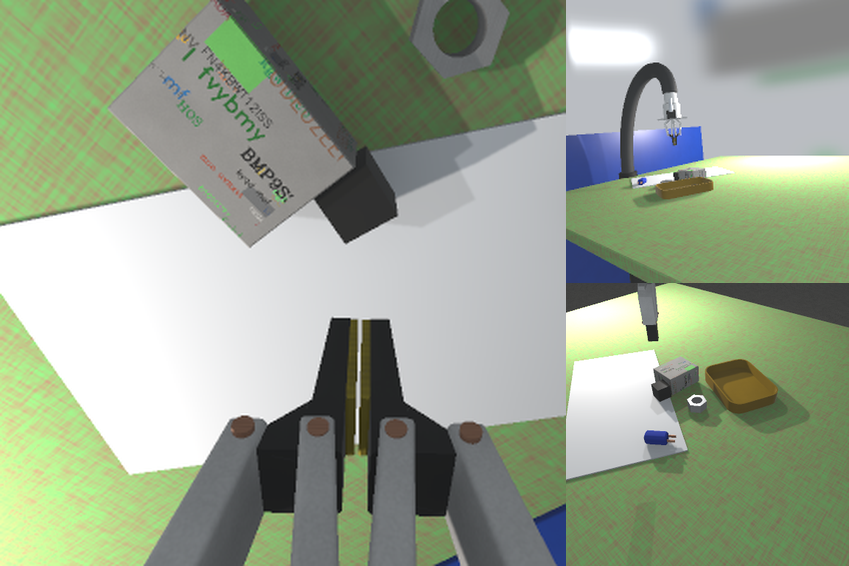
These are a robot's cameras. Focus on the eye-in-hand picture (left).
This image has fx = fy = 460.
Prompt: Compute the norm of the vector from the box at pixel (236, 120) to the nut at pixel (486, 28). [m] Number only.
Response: 0.120

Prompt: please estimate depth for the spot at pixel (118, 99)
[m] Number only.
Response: 0.209

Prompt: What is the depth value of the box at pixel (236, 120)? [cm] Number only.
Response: 20.4

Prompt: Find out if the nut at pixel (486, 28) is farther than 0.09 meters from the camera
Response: yes

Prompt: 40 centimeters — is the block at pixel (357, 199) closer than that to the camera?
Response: yes

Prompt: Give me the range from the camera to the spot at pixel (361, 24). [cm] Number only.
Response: 21.5

